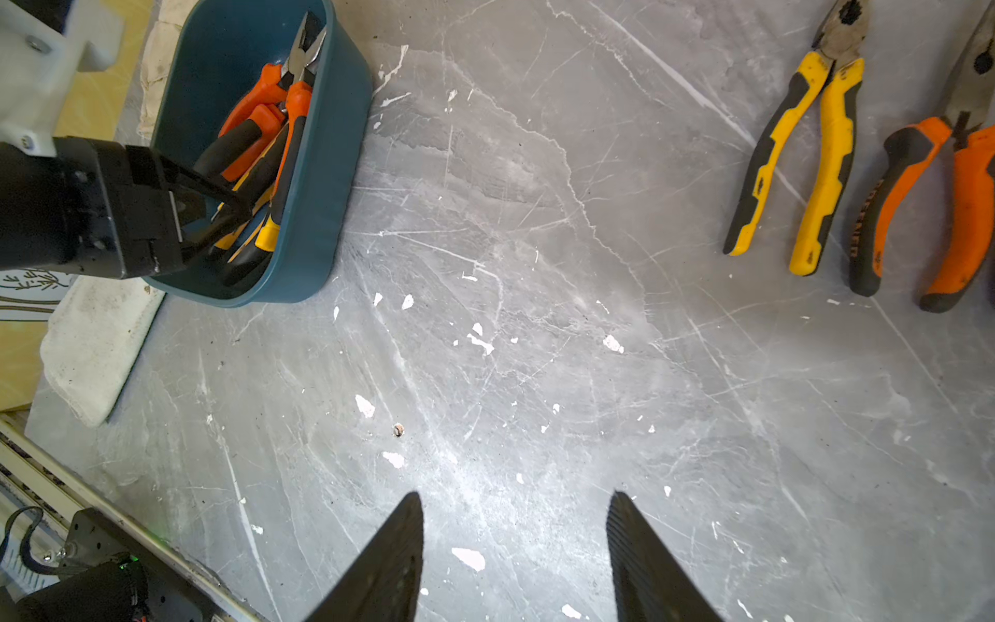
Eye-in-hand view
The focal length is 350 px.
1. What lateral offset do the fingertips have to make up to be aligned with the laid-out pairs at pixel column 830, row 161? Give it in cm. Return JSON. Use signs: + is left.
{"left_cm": -19.4}
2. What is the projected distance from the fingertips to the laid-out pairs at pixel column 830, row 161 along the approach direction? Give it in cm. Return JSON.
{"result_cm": 16.7}
